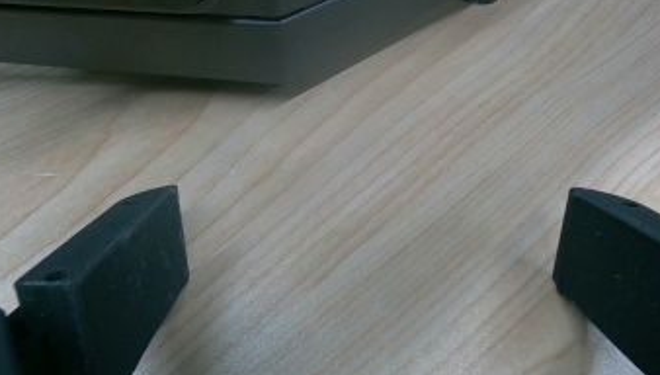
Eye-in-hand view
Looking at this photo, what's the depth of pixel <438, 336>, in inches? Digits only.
1.6
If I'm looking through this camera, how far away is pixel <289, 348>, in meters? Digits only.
0.039
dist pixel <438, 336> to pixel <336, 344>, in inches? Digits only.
0.4
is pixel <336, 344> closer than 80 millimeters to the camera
yes
